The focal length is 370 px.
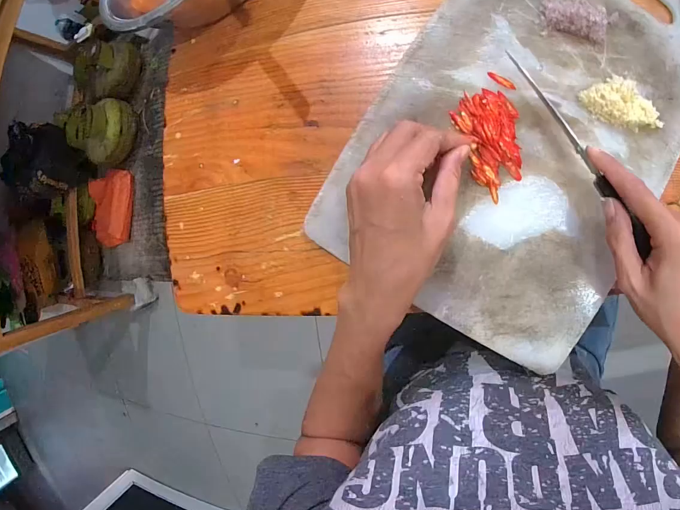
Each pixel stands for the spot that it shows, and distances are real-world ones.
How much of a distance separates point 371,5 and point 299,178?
0.551ft

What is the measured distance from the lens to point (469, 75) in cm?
25.2

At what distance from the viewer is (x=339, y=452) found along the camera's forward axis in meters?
0.278

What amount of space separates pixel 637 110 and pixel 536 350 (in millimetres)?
214

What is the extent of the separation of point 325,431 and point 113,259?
1.160 m

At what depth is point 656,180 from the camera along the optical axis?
0.698ft

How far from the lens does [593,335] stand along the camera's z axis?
0.416m

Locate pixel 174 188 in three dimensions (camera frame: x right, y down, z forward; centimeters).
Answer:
(-17.4, -6.3, 35.0)

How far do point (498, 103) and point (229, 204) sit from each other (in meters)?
0.248

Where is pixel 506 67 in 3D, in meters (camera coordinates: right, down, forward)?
(0.123, -0.149, 0.241)

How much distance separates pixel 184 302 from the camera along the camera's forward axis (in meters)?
0.362

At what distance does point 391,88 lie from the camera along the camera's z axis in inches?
10.59

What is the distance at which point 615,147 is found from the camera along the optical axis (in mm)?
222

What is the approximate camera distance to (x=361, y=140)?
27.9cm

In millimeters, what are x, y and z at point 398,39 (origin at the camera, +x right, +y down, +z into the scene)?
(40, -181, 271)

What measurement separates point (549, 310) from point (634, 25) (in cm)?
26.8

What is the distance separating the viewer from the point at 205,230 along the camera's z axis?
1.134 ft

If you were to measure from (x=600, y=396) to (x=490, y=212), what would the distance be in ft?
0.563
